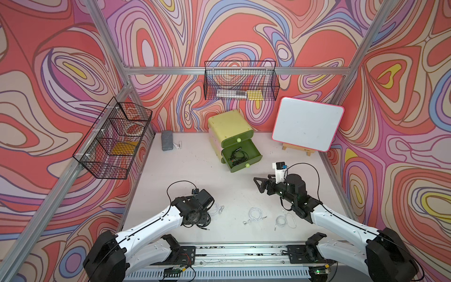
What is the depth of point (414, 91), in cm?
61.0
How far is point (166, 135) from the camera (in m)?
1.166
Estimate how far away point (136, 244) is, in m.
0.439
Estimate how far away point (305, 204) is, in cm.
62.6
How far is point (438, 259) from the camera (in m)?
0.551
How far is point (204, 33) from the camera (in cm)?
80.1
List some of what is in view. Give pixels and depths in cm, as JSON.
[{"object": "black earphones with silver buds", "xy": [236, 160], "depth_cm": 96.0}, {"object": "green yellow drawer cabinet", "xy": [230, 135], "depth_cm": 90.7}, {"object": "wooden whiteboard easel", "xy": [309, 152], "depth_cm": 107.4}, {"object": "grey whiteboard eraser", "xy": [167, 137], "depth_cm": 116.2}, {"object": "pink framed whiteboard", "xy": [307, 123], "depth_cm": 103.2}, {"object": "aluminium base rail", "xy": [213, 263], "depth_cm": 73.4}]
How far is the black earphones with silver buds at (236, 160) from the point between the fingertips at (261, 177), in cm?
18.2
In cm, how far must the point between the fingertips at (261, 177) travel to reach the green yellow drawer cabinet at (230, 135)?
26.8
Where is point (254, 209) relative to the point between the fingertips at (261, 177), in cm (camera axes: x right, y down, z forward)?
-2.5, 16.9, 3.9
